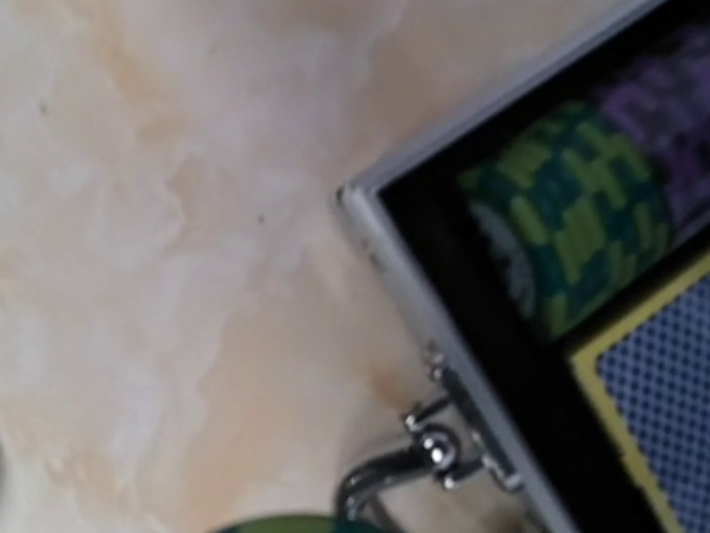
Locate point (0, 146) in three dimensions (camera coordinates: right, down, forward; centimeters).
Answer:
(-8.1, -2.7, 17.8)

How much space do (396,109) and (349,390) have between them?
0.219 ft

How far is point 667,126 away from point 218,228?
0.325ft

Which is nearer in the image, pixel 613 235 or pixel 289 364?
pixel 613 235

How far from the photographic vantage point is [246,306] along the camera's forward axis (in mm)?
188

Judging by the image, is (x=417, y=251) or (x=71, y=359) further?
(x=71, y=359)

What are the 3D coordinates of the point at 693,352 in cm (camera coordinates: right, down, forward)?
(7.6, 1.9, 17.8)

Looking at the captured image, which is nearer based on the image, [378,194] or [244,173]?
[378,194]

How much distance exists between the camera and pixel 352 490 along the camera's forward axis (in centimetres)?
17.6

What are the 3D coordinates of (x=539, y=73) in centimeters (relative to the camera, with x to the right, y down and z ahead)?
(3.8, -3.9, 16.3)

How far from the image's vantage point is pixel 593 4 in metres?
0.200

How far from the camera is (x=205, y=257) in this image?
0.186 metres

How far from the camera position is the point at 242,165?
187 millimetres

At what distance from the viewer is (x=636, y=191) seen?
155mm

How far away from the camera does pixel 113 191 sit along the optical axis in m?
0.182

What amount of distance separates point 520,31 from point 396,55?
0.106ft

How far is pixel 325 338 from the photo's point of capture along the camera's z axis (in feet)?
0.626

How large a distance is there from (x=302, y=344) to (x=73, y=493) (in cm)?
6.4

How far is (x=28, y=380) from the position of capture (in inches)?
7.07

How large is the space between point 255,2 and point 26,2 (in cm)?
5.4

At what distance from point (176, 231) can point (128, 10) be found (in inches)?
2.10
